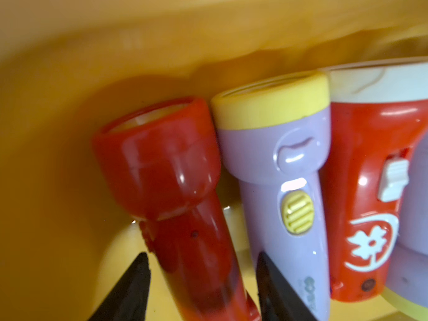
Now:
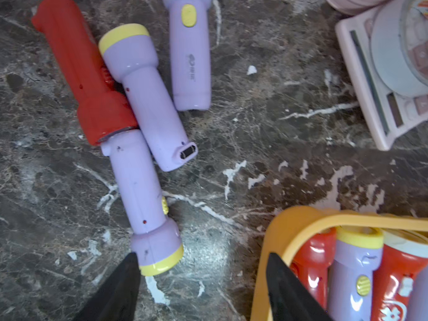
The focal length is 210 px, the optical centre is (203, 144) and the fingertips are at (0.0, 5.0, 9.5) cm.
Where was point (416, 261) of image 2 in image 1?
[412, 118]
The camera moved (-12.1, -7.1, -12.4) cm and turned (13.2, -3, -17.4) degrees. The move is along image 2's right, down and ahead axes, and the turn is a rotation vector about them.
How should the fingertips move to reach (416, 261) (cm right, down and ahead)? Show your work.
Match in image 1: (412, 118)
Lens distortion: small, but non-square pixels can throw off triangulation
Depth by eye ≈ 19.3 cm
Right of the camera ≈ 19.7 cm
Down from the camera ≈ 10.2 cm
From the fingertips = (right, down, depth) − fingertips = (19.7, 10.2, 19.3) − (0.0, 5.0, 9.5) = (19.7, 5.2, 9.8) cm
Would the fingertips close on that exact spot? no
